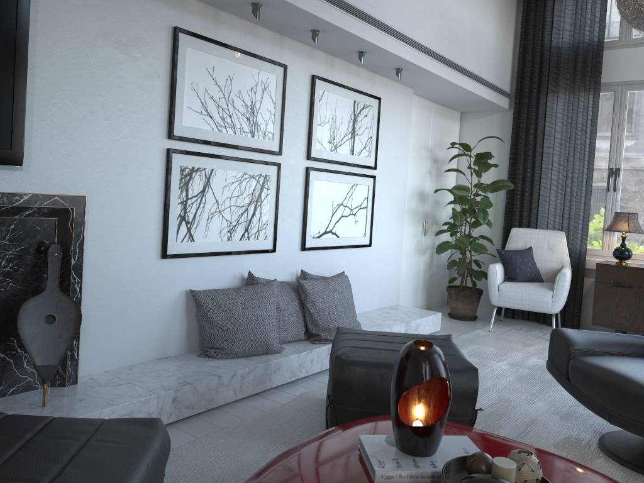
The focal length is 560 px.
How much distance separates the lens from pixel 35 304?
206 cm

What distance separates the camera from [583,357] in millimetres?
2384

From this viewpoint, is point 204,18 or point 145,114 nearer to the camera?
point 145,114

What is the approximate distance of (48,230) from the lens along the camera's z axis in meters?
2.17

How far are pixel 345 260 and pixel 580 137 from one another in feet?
7.75

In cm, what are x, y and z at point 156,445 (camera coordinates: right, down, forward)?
(-40, 55, 135)

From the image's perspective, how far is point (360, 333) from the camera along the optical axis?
250 centimetres

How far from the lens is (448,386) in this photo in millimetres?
1399

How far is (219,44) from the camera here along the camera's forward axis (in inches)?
110

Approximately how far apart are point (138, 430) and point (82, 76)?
1508 mm

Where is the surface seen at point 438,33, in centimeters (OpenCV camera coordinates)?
(81, -130, 388)

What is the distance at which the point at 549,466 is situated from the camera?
1468 mm

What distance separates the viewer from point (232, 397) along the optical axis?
2541 millimetres

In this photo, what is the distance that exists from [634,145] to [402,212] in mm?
1999

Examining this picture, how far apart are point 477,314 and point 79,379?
371 centimetres

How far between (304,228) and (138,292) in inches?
46.9

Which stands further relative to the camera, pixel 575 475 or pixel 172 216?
pixel 172 216

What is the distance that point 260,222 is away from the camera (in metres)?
3.14

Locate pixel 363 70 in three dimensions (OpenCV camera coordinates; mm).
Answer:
(291, -1033, 3877)

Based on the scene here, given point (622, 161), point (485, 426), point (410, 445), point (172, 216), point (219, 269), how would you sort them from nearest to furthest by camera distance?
point (410, 445)
point (485, 426)
point (172, 216)
point (219, 269)
point (622, 161)

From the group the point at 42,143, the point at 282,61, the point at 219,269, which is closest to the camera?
the point at 42,143

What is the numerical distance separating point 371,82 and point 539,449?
9.47 ft

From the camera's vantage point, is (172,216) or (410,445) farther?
(172,216)
